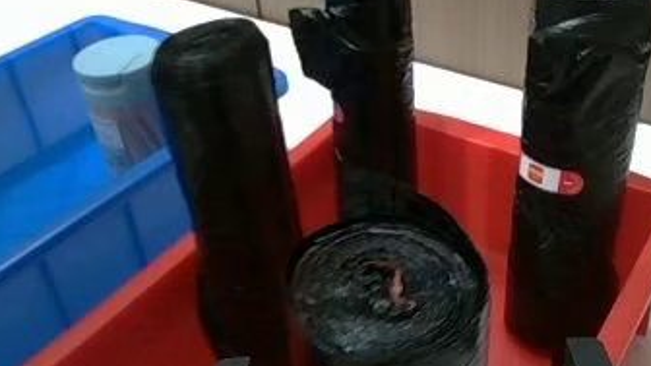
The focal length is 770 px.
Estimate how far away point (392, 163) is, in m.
0.36
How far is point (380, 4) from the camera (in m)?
0.32
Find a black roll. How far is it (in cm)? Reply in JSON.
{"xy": [212, 74], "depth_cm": 24.9}
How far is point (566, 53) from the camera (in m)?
0.28
